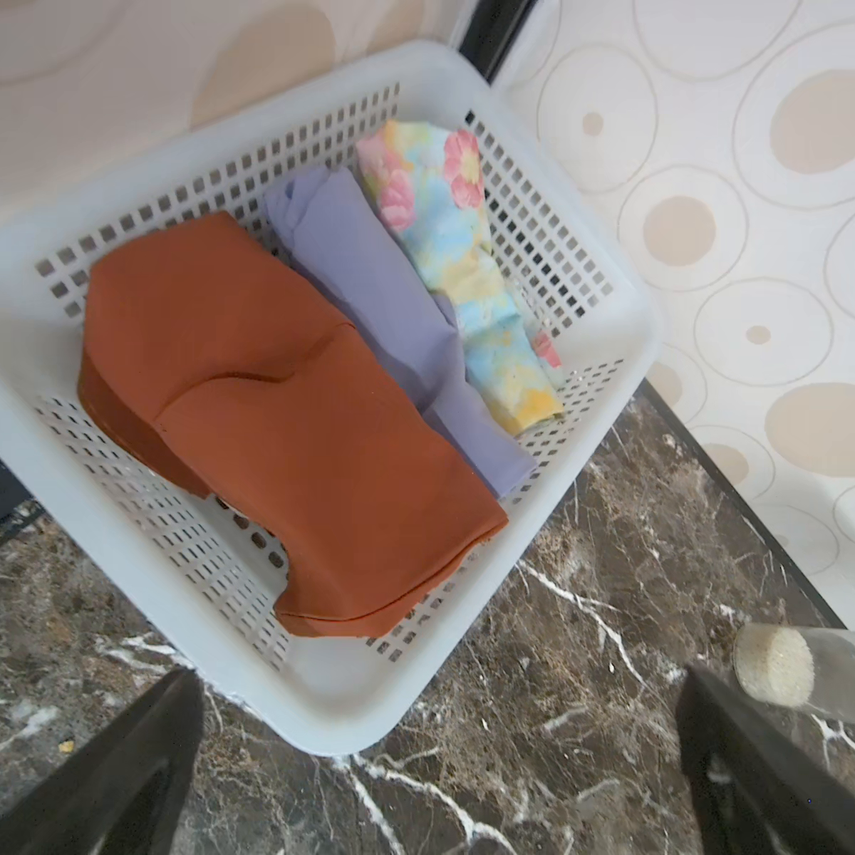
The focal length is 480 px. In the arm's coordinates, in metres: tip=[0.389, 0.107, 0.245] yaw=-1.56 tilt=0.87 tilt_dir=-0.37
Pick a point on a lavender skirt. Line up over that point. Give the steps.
Lavender skirt: at (382, 318)
Spot straight below the gripper: (307, 637)
Gap right in the image ≈ 0.032 m
Gap up in the image ≈ 0.170 m
Image right, in the arm's axes = (cos(yaw), sin(yaw)) = (cos(-1.56), sin(-1.56)) = (0.011, -1.000)
Image up, in the arm's axes = (-sin(yaw), cos(yaw)) = (1.000, 0.011)
Move = gap right × image right + gap up × image up = 0.032 × (0.011, -1.000) + 0.170 × (1.000, 0.011) = (0.170, -0.030) m
New position = tip + move = (0.389, 0.107) + (0.170, -0.030) = (0.559, 0.077) m
Distance to move = √(0.170² + (-0.030)²) = 0.173 m
Already lined up (within 0.02 m)? 0.173 ≥ 0.02, so no
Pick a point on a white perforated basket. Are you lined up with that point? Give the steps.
White perforated basket: at (339, 711)
Spot straight below the gripper: (307, 637)
Gap right in the image ≈ 0.014 m
Gap up in the image ≈ -0.028 m
Image right, in the arm's axes = (cos(yaw), sin(yaw)) = (cos(-1.56), sin(-1.56)) = (0.011, -1.000)
Image up, in the arm's axes = (-sin(yaw), cos(yaw)) = (1.000, 0.011)
Move = gap right × image right + gap up × image up = 0.014 × (0.011, -1.000) + (-0.028) × (1.000, 0.011) = (-0.028, -0.014) m
New position = tip + move = (0.389, 0.107) + (-0.028, -0.014) = (0.361, 0.093) m
Distance to move = √((-0.028)² + (-0.014)²) = 0.031 m
Lined up (within 0.02 m)? 0.031 ≥ 0.02, so no
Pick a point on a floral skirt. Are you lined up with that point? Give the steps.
Floral skirt: at (457, 244)
Spot straight below the gripper: (307, 637)
Gap right in the image ≈ 0.082 m
Gap up in the image ≈ 0.233 m
Image right, in the arm's axes = (cos(yaw), sin(yaw)) = (cos(-1.56), sin(-1.56)) = (0.011, -1.000)
Image up, in the arm's axes = (-sin(yaw), cos(yaw)) = (1.000, 0.011)
Move = gap right × image right + gap up × image up = 0.082 × (0.011, -1.000) + 0.233 × (1.000, 0.011) = (0.234, -0.079) m
New position = tip + move = (0.389, 0.107) + (0.234, -0.079) = (0.623, 0.028) m
Distance to move = √(0.234² + (-0.079)²) = 0.247 m
Lined up (within 0.02 m)? 0.247 ≥ 0.02, so no
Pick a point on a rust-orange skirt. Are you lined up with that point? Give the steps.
Rust-orange skirt: at (279, 413)
Spot straight below the gripper: (307, 637)
Gap right in the image ≈ -0.024 m
Gap up in the image ≈ 0.095 m
Image right, in the arm's axes = (cos(yaw), sin(yaw)) = (cos(-1.56), sin(-1.56)) = (0.011, -1.000)
Image up, in the arm's axes = (-sin(yaw), cos(yaw)) = (1.000, 0.011)
Move = gap right × image right + gap up × image up = -0.024 × (0.011, -1.000) + 0.095 × (1.000, 0.011) = (0.095, 0.025) m
New position = tip + move = (0.389, 0.107) + (0.095, 0.025) = (0.484, 0.132) m
Distance to move = √(0.095² + 0.025²) = 0.098 m
Lined up (within 0.02 m)? 0.098 ≥ 0.02, so no
